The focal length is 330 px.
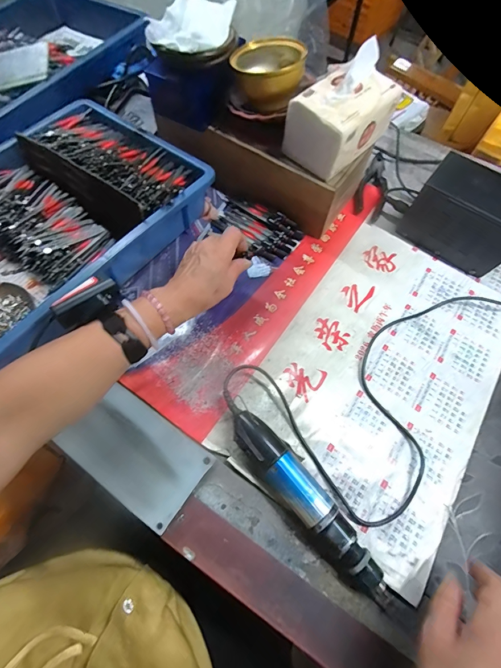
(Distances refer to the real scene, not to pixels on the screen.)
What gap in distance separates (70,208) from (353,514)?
55.6 centimetres

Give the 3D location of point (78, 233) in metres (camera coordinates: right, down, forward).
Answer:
(-0.248, -0.144, 0.473)

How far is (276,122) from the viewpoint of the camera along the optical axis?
453 millimetres

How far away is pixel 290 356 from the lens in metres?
0.446

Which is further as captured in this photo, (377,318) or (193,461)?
(377,318)

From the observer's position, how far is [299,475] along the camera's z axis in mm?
347

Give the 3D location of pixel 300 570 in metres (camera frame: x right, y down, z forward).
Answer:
(0.052, 0.246, 0.342)

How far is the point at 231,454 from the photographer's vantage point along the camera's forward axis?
38.3 centimetres

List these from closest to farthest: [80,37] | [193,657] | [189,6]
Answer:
[193,657], [189,6], [80,37]

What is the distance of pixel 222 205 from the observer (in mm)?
564

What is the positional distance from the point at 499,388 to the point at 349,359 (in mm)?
209

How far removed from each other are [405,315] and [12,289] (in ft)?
1.847

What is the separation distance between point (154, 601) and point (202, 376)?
0.791 feet

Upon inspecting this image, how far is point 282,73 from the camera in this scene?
42.6 cm

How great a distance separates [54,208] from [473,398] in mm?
640

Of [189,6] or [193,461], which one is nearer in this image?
[193,461]

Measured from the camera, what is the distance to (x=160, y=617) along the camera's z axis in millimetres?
333

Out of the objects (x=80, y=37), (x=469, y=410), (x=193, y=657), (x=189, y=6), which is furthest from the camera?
(x=80, y=37)

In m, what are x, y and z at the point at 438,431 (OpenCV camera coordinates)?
(0.237, 0.124, 0.415)

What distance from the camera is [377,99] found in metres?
0.420

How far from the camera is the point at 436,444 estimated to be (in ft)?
1.338

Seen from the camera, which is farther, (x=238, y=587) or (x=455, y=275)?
(x=455, y=275)

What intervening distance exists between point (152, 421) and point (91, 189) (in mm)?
355
